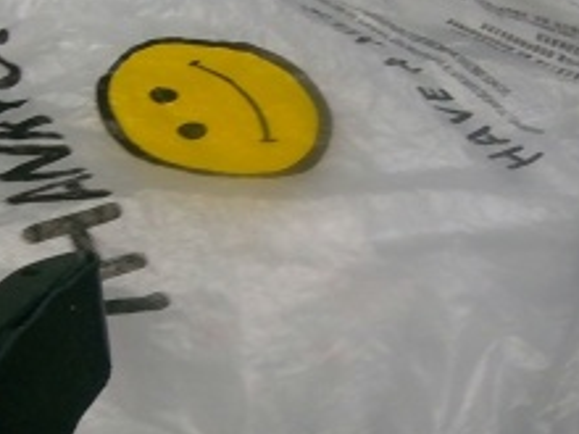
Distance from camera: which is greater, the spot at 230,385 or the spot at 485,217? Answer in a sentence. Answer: Given the spot at 230,385 and the spot at 485,217, the farther one from the lens is the spot at 485,217.
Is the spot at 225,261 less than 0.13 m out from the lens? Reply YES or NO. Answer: NO
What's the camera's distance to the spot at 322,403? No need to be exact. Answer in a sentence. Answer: The camera is separated from the spot at 322,403 by 0.15 m.
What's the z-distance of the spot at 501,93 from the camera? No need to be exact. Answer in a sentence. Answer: Measured from the camera, the spot at 501,93 is 0.23 m away.
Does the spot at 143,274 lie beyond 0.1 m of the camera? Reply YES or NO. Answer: YES
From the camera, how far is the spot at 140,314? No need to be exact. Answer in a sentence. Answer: The camera is separated from the spot at 140,314 by 0.17 m.
